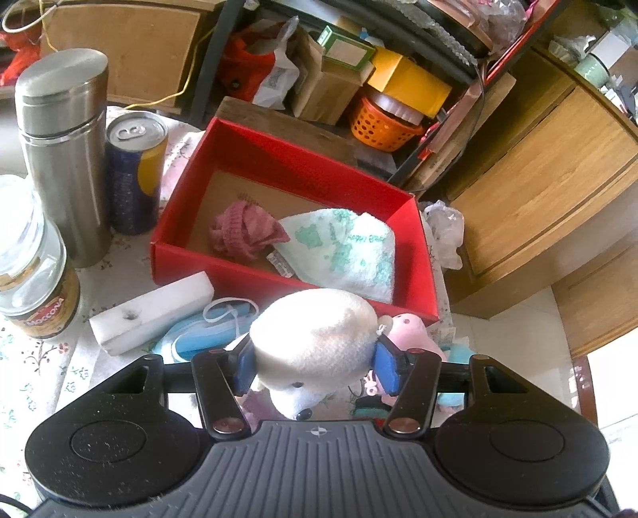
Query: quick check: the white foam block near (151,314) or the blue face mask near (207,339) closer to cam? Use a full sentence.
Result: Measured from the camera, the closer of the white foam block near (151,314) and the blue face mask near (207,339) is the white foam block.
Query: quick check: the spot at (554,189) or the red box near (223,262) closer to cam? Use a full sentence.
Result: Measured from the camera, the closer of the spot at (554,189) and the red box near (223,262) is the red box near (223,262).
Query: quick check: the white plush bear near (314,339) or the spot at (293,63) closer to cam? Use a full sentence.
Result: Measured from the camera, the closer of the white plush bear near (314,339) and the spot at (293,63) is the white plush bear near (314,339).
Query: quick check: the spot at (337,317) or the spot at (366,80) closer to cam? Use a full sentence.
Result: Measured from the camera, the closer of the spot at (337,317) and the spot at (366,80) is the spot at (337,317).
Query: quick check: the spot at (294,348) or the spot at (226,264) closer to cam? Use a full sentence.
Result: Measured from the camera, the closer of the spot at (294,348) and the spot at (226,264) is the spot at (294,348).
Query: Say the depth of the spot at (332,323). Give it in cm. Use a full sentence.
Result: The z-distance from the camera to the spot at (332,323) is 11.7 centimeters.
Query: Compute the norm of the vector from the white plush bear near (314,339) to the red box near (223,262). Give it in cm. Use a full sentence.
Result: The red box near (223,262) lies at a distance from the white plush bear near (314,339) of about 13.2 centimeters.
